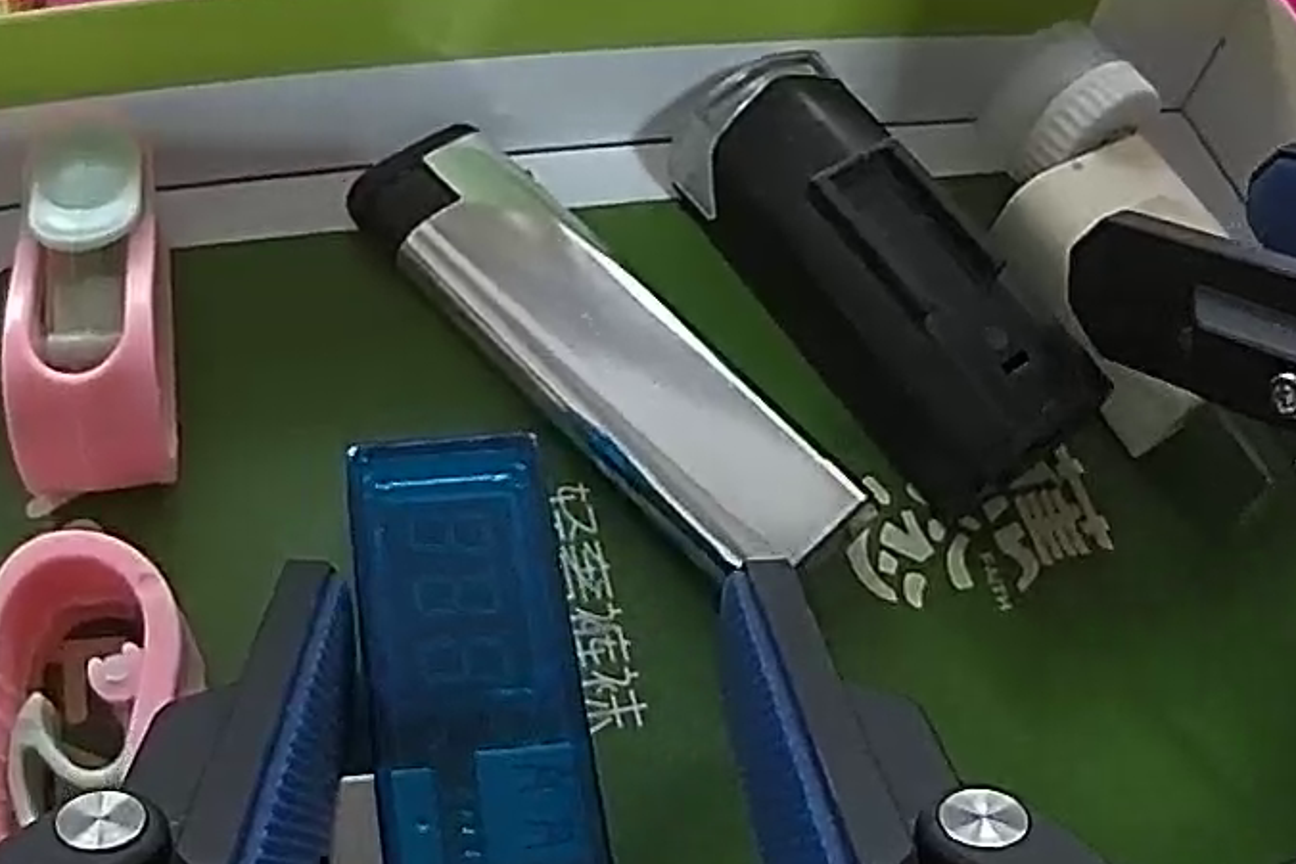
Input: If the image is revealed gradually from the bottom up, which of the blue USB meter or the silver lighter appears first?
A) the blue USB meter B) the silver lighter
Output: A)
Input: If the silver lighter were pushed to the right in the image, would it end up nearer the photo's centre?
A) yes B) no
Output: A)
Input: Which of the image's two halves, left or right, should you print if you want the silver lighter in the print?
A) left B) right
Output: A)
